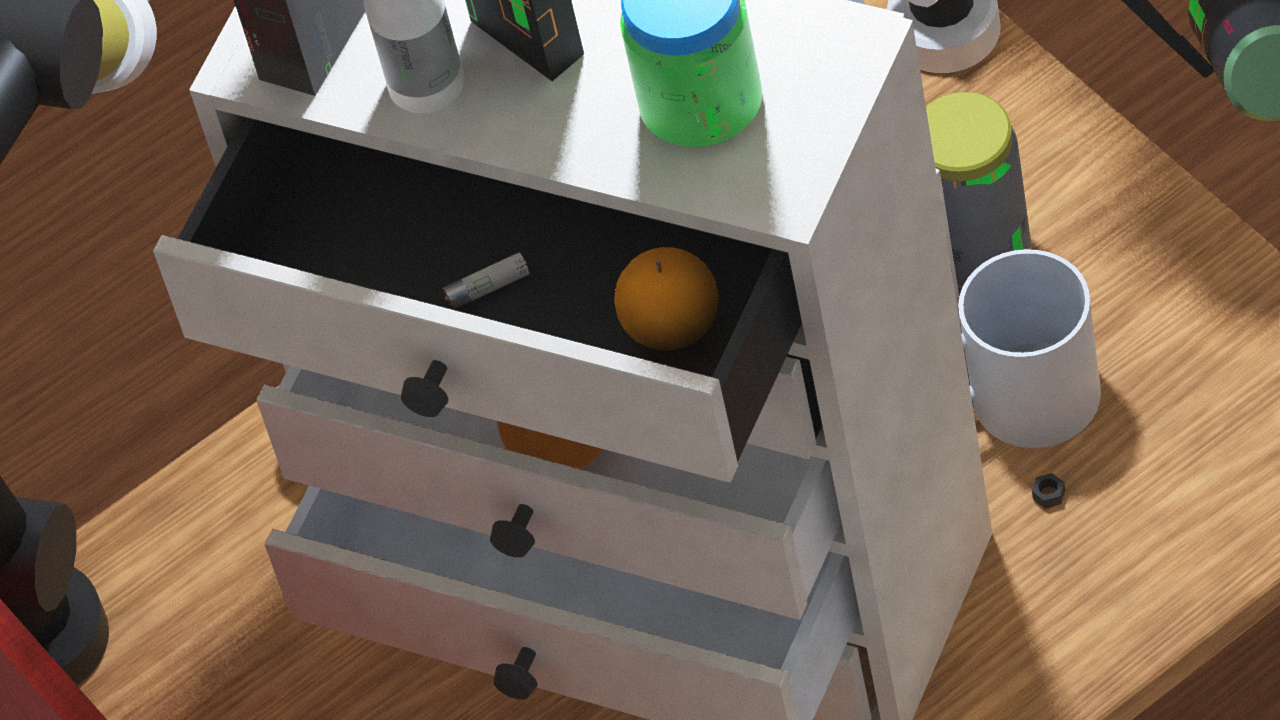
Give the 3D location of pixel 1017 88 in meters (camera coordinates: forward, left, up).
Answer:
(3.654, -0.263, 0.189)

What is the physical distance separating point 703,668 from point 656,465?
5.51 inches

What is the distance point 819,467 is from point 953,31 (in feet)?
1.966

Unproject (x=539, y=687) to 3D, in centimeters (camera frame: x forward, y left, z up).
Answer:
(328.2, 6.3, -20.5)

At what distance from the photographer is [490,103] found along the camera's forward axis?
118.81 inches

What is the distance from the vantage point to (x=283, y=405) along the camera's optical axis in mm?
3197

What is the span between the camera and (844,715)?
334.5cm

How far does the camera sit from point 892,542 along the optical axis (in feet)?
10.602

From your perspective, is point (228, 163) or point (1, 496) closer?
point (228, 163)

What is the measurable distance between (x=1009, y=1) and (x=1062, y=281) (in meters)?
1.307

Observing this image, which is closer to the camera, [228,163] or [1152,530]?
[228,163]

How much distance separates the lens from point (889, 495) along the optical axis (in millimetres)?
3200

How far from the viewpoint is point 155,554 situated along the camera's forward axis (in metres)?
3.530

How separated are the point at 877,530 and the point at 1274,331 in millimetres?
437

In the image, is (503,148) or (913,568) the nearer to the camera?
(503,148)

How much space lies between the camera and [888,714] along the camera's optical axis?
3345 millimetres

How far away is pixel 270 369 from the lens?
460.9 cm
